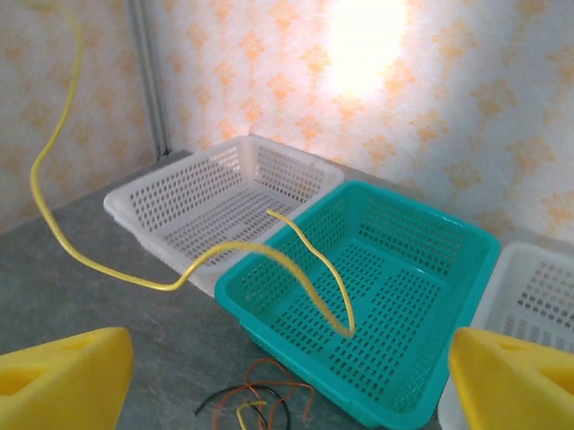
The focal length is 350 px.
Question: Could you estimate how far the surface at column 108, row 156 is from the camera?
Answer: It's 83.3 cm away.

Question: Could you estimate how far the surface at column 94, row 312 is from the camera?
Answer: It's 50.1 cm away.

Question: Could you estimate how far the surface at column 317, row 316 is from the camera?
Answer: It's 50.9 cm away.

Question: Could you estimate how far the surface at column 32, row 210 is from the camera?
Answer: It's 73.1 cm away.

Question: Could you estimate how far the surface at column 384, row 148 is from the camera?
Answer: It's 60.8 cm away.

